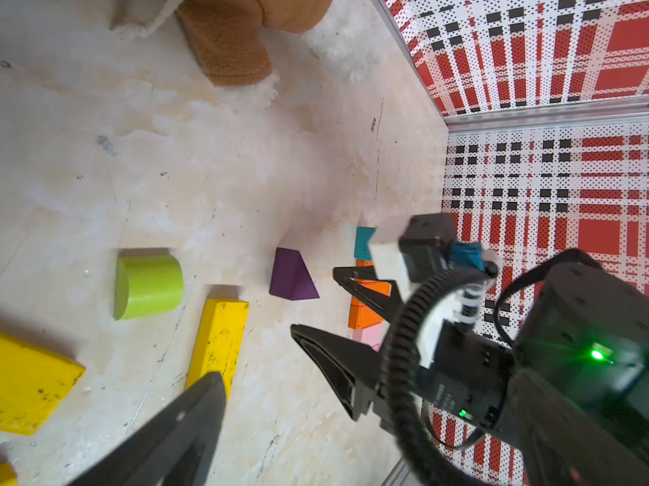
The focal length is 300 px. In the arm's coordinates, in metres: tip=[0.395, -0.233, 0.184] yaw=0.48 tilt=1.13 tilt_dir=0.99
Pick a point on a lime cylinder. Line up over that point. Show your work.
Lime cylinder: pixel (148, 277)
Where the gripper would land: (134, 315)
Error right in the picture ≈ 0.007 m
Error up in the picture ≈ 0.019 m
Picture right, in the arm's axes = (cos(yaw), sin(yaw)) = (cos(0.48), sin(0.48)) = (0.887, 0.462)
Picture up, in the arm's axes = (-sin(yaw), cos(yaw)) = (-0.462, 0.887)
Move = error right × picture right + error up × picture up = 0.007 × (0.887, 0.462) + 0.019 × (-0.462, 0.887) = (-0.003, 0.020) m
New position = tip + move = (0.395, -0.233) + (-0.003, 0.020) = (0.392, -0.213) m
Distance to move = √((-0.003)² + 0.020²) = 0.02022 m
Lined up already (within 0.02 m)? 0.02022 ≥ 0.02, so no
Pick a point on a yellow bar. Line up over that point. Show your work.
Yellow bar: pixel (215, 348)
Where the gripper would land: (134, 315)
Error right in the picture ≈ 0.050 m
Error up in the picture ≈ -0.036 m
Picture right, in the arm's axes = (cos(yaw), sin(yaw)) = (cos(0.48), sin(0.48)) = (0.887, 0.462)
Picture up, in the arm's axes = (-sin(yaw), cos(yaw)) = (-0.462, 0.887)
Move = error right × picture right + error up × picture up = 0.050 × (0.887, 0.462) + (-0.036) × (-0.462, 0.887) = (0.061, -0.009) m
New position = tip + move = (0.395, -0.233) + (0.061, -0.009) = (0.456, -0.242) m
Distance to move = √(0.061² + (-0.009)²) = 0.062 m
Lined up already (within 0.02 m)? 0.062 ≥ 0.02, so no
